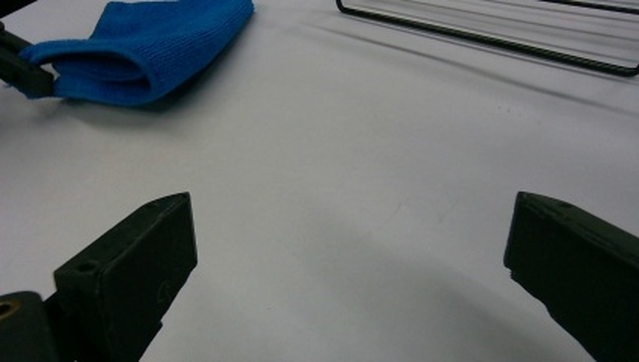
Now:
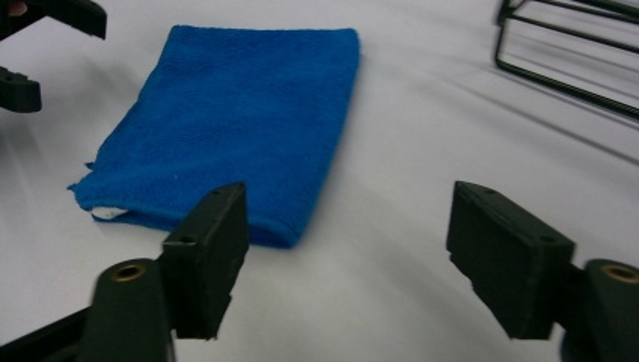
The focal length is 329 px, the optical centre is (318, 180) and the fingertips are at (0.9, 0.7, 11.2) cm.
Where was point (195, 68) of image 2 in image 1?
[125, 29]
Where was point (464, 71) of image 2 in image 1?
[319, 17]
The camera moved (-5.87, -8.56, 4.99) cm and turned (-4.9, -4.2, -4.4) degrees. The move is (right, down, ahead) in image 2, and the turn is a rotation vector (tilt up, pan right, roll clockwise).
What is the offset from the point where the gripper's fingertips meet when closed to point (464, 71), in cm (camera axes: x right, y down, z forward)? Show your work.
In image 1: (319, 17)
Lens distortion: small
Corrected for the turn = (319, 17) rotated by (4.9, 4.2, 4.4) degrees = (358, -19)
Parallax in x = 358 - 464 = -106 px
Pixels from centre = 358 - 318 = 40 px
Depth = (focal length × move right - pixels from centre × move ahead) / parallax = (329 × (-5.87) - 40 × 4.99) / (-106) = (-1931.23 - 199.6) / (-106) = -2130.83 / (-106) = 20.1 cm
Right of the camera = (x - centre x) × depth / focal length = (464 - 318) × 20.1 / 329 = 8.9 cm
Down from the camera = (y - centre y) × depth / focal length = (71 - 180) × 20.1 / 329 = -6.7 cm
From the fingertips = (right, down, depth) - fingertips = (8.9, -6.7, 20.1) - (0.9, 0.7, 11.2) = (8.0, -7.4, 8.9) cm
Would closing now pinch that exact spot? no
